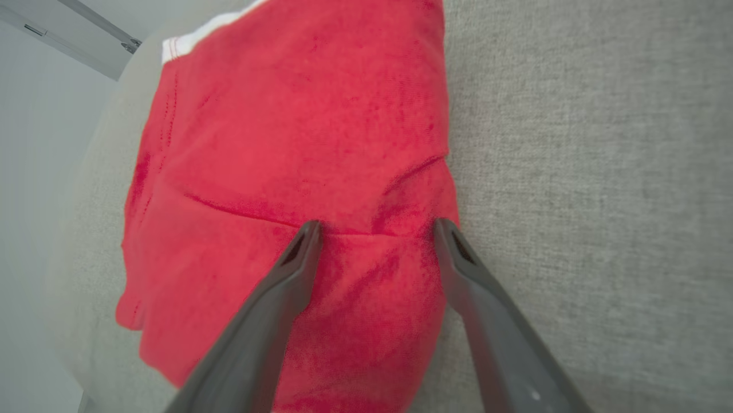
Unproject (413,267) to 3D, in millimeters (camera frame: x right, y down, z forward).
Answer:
(16, 22, 102)

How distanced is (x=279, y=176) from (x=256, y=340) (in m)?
0.07

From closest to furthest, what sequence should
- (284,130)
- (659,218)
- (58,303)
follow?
(659,218)
(284,130)
(58,303)

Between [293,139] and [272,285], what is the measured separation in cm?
6.1

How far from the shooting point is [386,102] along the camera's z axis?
0.349 feet

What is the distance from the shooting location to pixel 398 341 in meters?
0.10

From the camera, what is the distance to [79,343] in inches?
9.34

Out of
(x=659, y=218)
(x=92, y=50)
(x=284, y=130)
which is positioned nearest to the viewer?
(x=659, y=218)

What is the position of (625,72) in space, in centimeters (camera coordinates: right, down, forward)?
(9.2, -4.7, 9.7)

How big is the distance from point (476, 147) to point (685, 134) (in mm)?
63

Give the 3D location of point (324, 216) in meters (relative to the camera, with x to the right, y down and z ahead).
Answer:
(-0.016, 0.004, 0.109)

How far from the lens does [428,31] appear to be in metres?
0.11

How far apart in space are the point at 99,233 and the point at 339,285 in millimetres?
291

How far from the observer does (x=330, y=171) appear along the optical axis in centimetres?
11.0

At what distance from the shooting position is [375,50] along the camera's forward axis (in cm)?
10.7

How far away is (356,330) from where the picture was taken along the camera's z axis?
3.92 inches

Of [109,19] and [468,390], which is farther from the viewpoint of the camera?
[109,19]

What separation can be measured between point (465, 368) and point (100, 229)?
1.091 ft

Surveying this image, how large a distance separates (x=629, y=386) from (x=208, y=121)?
18.2 cm

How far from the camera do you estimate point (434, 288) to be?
10.1 cm

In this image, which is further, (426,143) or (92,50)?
(92,50)

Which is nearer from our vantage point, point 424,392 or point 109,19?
point 424,392

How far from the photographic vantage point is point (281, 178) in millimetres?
113
